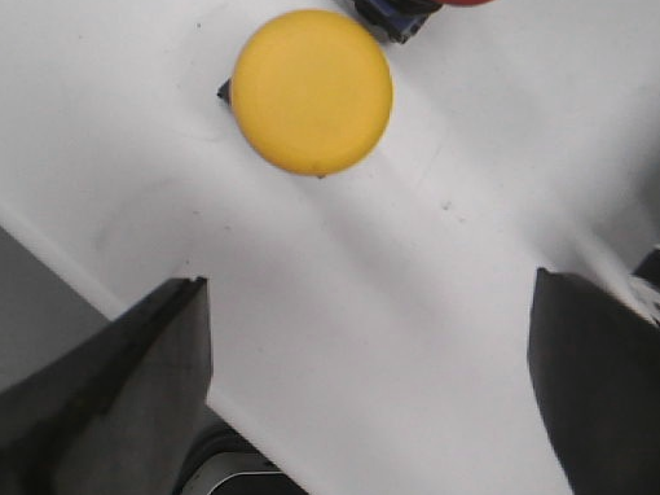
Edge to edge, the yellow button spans 4 cm.
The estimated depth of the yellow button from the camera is 15 cm.
